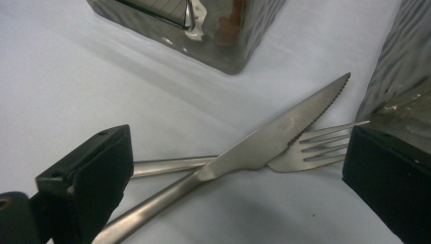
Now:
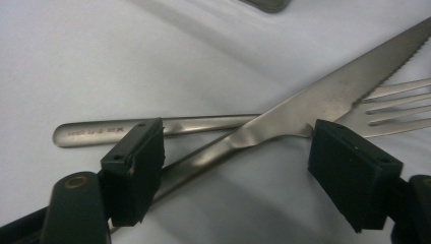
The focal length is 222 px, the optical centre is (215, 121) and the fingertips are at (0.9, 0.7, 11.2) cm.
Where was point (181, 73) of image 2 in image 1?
[162, 124]
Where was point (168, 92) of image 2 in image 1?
[152, 139]
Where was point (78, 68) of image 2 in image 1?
[80, 122]
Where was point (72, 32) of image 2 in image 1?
[75, 92]
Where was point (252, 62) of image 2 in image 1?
[216, 113]
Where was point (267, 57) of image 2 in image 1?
[228, 109]
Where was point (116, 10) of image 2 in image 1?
[111, 74]
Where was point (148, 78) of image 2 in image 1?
[136, 129]
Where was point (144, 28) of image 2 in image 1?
[133, 88]
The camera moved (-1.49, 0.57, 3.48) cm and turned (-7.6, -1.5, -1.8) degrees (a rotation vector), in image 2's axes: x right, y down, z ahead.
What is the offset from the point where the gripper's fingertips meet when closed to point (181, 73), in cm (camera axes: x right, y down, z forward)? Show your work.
Same point in image 1: (162, 124)
Lens distortion: small
Corrected for the turn = (162, 124) rotated by (7.6, 1.5, 1.8) degrees = (168, 93)
Parallax in y = 93 - 73 = 20 px
Pixels from centre = 93 - 121 = -28 px
Depth = (focal length * move down - pixels from centre * move ahead) / parallax = (222 * 0.57 - (-28) * 3.48) / 20 = (126.54 - (-97.44)) / 20 = 223.98 / 20 = 11.2 cm
Right of the camera = (x - centre x) * depth / focal length = (181 - 215) * 11.2 / 222 = -1.7 cm
Down from the camera = (y - centre y) * depth / focal length = (73 - 121) * 11.2 / 222 = -2.4 cm
Offset = (right, down, depth) - fingertips = (-1.7, -2.4, 11.2) - (0.9, 0.7, 11.2) = (-2.6, -3.1, 0.0) cm
Is that point where the fingertips would close? no
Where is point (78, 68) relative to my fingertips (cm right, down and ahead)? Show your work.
Same point in image 1: (80, 122)
Lens distortion: small
Corrected for the turn = (80, 122) rotated by (7.6, 1.5, 1.8) degrees = (87, 88)
Parallax in y = 88 - 68 = 20 px
Pixels from centre = 88 - 121 = -33 px
Depth = (focal length * move down - pixels from centre * move ahead) / parallax = (222 * 0.57 - (-33) * 3.48) / 20 = (126.54 - (-114.84)) / 20 = 241.38 / 20 = 12.1 cm
Right of the camera = (x - centre x) * depth / focal length = (78 - 215) * 12.1 / 222 = -7.5 cm
Down from the camera = (y - centre y) * depth / focal length = (68 - 121) * 12.1 / 222 = -2.9 cm
Offset = (right, down, depth) - fingertips = (-7.5, -2.9, 12.1) - (0.9, 0.7, 11.2) = (-8.4, -3.6, 0.9) cm
Is that point where the fingertips would close? no
